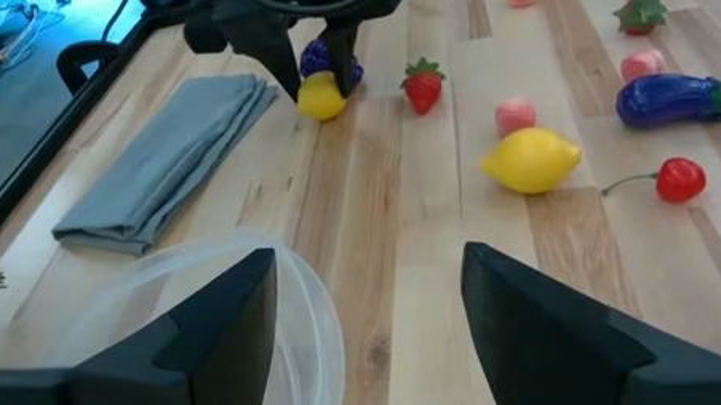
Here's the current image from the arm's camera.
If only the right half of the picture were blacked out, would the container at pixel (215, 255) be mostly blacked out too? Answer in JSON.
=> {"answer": "no"}
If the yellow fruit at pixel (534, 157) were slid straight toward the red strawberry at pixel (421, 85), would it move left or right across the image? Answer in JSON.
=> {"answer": "left"}
